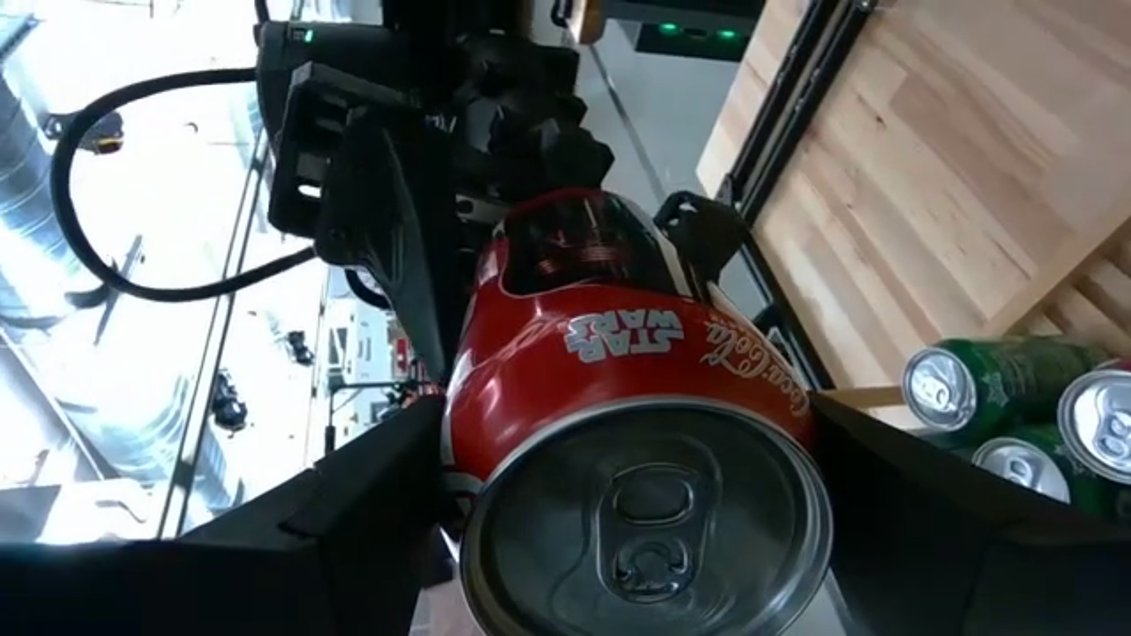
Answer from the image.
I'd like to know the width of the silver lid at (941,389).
2.1 inches

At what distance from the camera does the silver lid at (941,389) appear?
14.4 inches

